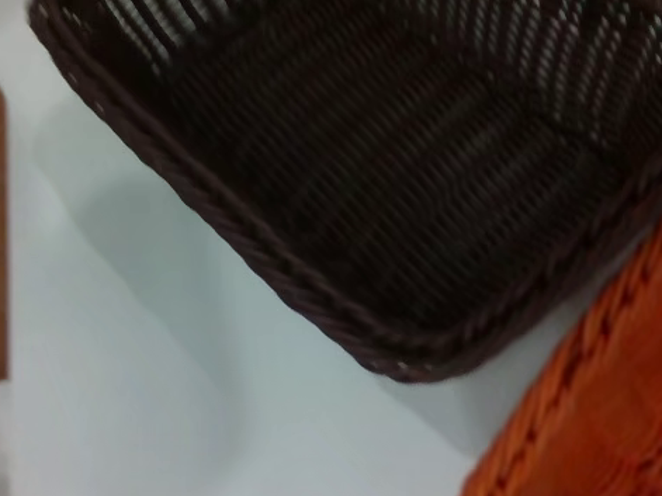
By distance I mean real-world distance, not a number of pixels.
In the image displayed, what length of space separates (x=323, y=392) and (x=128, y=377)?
93mm

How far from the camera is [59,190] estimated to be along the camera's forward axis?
46.2cm

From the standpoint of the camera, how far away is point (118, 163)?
0.465 meters

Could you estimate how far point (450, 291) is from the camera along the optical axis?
39.4 centimetres

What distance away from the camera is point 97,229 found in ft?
1.463

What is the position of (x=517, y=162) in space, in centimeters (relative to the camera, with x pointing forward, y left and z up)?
(42.6, -9.3, 4.3)

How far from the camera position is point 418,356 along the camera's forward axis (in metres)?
0.293

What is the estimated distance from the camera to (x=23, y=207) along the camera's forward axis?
46.1 cm

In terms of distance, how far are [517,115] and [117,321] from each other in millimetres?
228

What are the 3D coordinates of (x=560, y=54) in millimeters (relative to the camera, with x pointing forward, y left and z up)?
(413, -111, 94)

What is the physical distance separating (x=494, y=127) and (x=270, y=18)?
151mm

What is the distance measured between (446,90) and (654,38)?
115 millimetres

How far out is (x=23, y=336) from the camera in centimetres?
42.1

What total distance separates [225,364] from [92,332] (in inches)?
2.79

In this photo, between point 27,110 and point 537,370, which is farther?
point 27,110

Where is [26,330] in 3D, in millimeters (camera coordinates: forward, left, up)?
(423, 151, -41)

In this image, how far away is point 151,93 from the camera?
1.559 feet

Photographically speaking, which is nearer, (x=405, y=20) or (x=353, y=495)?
(x=353, y=495)

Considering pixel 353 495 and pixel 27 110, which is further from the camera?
pixel 27 110

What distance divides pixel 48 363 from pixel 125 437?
0.190 feet

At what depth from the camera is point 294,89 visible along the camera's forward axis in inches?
18.41
